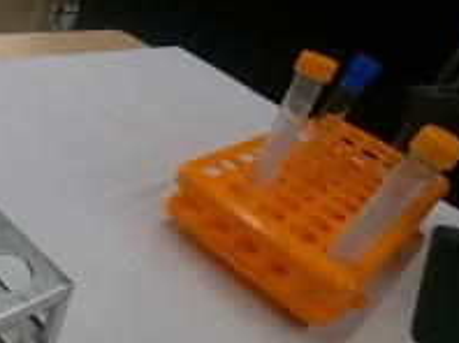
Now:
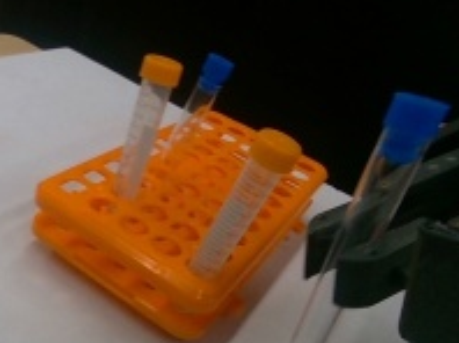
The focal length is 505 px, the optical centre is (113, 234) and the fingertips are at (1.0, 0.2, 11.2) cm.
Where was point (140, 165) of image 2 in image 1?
[278, 157]
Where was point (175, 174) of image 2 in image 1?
[303, 170]
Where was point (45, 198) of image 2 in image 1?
[186, 178]
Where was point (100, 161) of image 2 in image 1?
[236, 150]
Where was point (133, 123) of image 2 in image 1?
[279, 115]
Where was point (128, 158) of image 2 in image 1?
[270, 148]
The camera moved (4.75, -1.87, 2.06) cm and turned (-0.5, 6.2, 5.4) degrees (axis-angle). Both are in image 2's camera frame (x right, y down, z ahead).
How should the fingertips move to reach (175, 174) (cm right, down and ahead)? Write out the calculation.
Same point in image 1: (303, 170)
Lens distortion: small
Without the rotation = (303, 170) rotated by (0.5, -6.2, -5.4) degrees = (236, 153)
Shift in x = 236 − 175 = 61 px
Pixels from centre = 236 − 113 = 123 px
Depth = (focal length × move right − pixels from centre × move ahead) ÷ shift = (505 × 4.75 − 123 × 2.06) ÷ 61 = (2398.75 − 253.38) ÷ 61 = 2145.37 ÷ 61 = 35.2 cm
Right of the camera = (x − centre x) × depth ÷ focal length = (175 − 113) × 35.2 ÷ 505 = 4.3 cm
Down from the camera = (y − centre y) × depth ÷ focal length = (174 − 234) × 35.2 ÷ 505 = -4.2 cm
Offset = (right, down, depth) − fingertips = (4.3, -4.2, 35.2) − (1.0, 0.2, 11.2) = (3.3, -4.4, 24.0) cm
If I closed now, would that point be between the fingertips? no
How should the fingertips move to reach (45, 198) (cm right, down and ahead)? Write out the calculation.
Same point in image 1: (186, 178)
Lens distortion: small
Without the rotation = (186, 178) rotated by (0.5, -6.2, -5.4) degrees = (125, 170)
Shift in x = 125 − 45 = 80 px
Pixels from centre = 125 − 113 = 12 px
Depth = (focal length × move right − pixels from centre × move ahead) ÷ shift = (505 × 4.75 − 12 × 2.06) ÷ 80 = (2398.75 − 24.72) ÷ 80 = 2374.03 ÷ 80 = 29.7 cm
Right of the camera = (x − centre x) × depth ÷ focal length = (45 − 113) × 29.7 ÷ 505 = -4.0 cm
Down from the camera = (y − centre y) × depth ÷ focal length = (198 − 234) × 29.7 ÷ 505 = -2.1 cm
Offset = (right, down, depth) − fingertips = (-4.0, -2.1, 29.7) − (1.0, 0.2, 11.2) = (-5.0, -2.3, 18.5) cm
If I closed now, would that point be between the fingertips? no
